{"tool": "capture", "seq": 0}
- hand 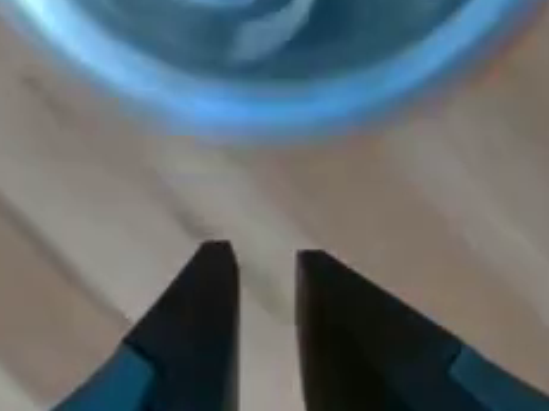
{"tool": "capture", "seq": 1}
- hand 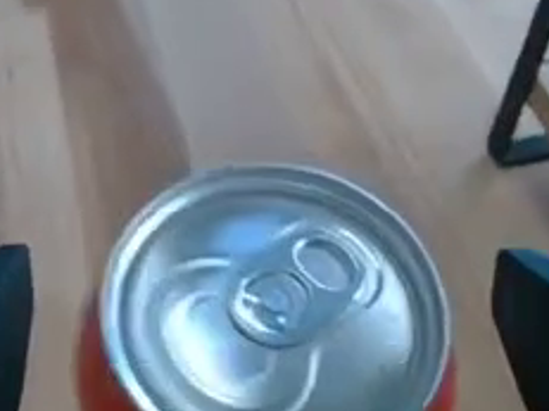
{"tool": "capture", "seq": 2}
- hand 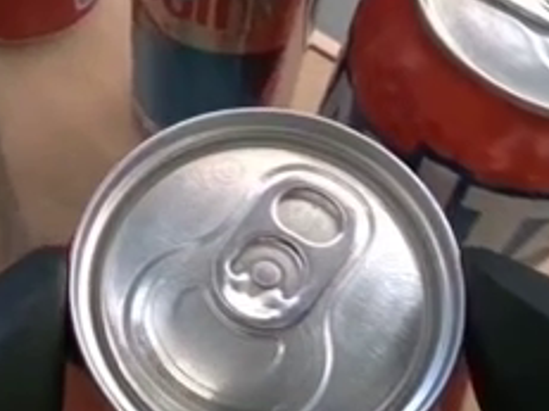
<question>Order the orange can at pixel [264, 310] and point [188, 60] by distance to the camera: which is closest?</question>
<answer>Between the orange can at pixel [264, 310] and point [188, 60], the lens is nearest to the orange can at pixel [264, 310].</answer>
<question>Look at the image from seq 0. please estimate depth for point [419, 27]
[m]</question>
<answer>The depth of point [419, 27] is 0.176 meters.</answer>
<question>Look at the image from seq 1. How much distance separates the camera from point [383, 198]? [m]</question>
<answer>Relative to the camera, point [383, 198] sits at a depth of 0.292 meters.</answer>
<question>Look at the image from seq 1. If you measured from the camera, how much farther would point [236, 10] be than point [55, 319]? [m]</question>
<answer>Point [236, 10] is more remote from the camera than point [55, 319] by 0.099 meters.</answer>
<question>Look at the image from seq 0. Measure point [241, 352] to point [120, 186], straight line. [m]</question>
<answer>Taking depth into account, point [241, 352] and point [120, 186] are 0.059 meters apart.</answer>
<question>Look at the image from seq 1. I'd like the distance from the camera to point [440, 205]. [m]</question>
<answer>As far as I can tell, point [440, 205] is 0.294 meters from the camera.</answer>
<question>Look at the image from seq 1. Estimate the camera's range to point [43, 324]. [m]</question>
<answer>The range from the camera to point [43, 324] is 0.247 meters.</answer>
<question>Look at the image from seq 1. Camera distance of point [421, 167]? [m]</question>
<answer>The image puts point [421, 167] at a depth of 0.304 meters.</answer>
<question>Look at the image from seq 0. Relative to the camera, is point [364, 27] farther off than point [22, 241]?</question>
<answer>No.</answer>
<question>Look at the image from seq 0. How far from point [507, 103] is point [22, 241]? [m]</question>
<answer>Between point [22, 241] and point [507, 103], the distance is 0.136 meters.</answer>
